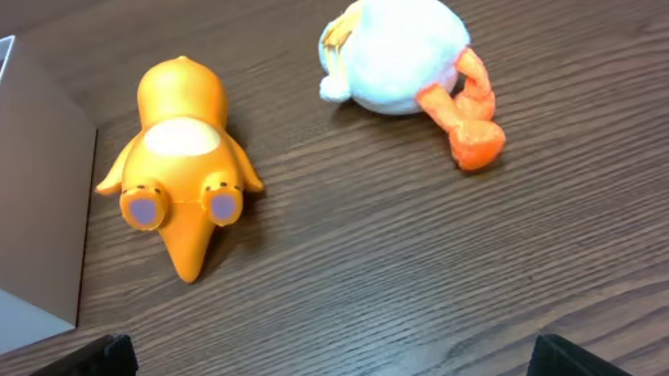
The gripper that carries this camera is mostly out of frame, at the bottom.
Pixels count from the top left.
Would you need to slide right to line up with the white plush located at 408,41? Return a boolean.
True
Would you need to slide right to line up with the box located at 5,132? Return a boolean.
False
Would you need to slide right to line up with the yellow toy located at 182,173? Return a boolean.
False
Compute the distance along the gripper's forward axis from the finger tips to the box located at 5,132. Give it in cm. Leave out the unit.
17.2
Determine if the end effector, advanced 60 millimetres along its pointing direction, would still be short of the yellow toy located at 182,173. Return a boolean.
True
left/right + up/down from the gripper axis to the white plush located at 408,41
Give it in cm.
4.7 to the right / 5.8 up
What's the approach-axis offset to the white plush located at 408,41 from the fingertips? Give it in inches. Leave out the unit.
7.4
